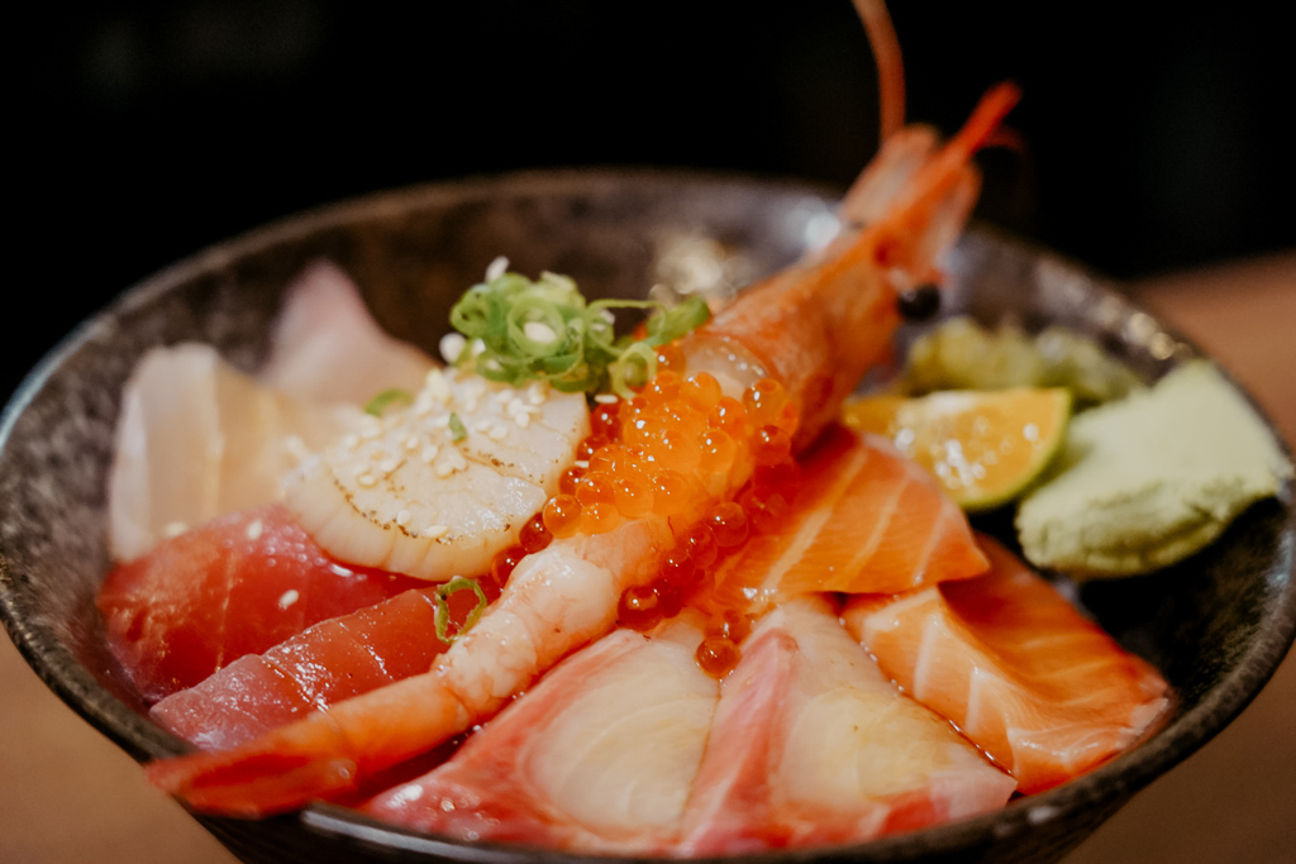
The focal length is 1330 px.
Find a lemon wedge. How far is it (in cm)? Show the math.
Pixel: (972, 437)
Endpoints: (843, 419), (1061, 444)
Apparent size = sqrt((1061 - 843)^2 + (444 - 419)^2) = 219 px
True size: about 3.5 cm
Depth = focal length * true size / apparent size = 1330 * 3.5 / 219 = 21.3 cm
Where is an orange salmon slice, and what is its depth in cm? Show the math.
Pixel: (1014, 669)
Endpoints: (856, 597), (1143, 733)
Apparent size = sqrt((1143 - 856)^2 + (733 - 597)^2) = 318 px
True size: about 4.2 cm
Depth = focal length * true size / apparent size = 1330 * 4.2 / 318 = 17.6 cm
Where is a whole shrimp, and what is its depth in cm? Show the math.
Pixel: (606, 563)
Endpoints: (251, 816), (1015, 98)
Apparent size = sqrt((1015 - 251)^2 + (816 - 98)^2) = 1048 px
True size: about 13.3 cm
Depth = focal length * true size / apparent size = 1330 * 13.3 / 1048 = 16.9 cm
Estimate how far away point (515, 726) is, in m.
0.15
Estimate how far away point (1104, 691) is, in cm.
17.5
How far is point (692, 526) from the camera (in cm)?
17.4
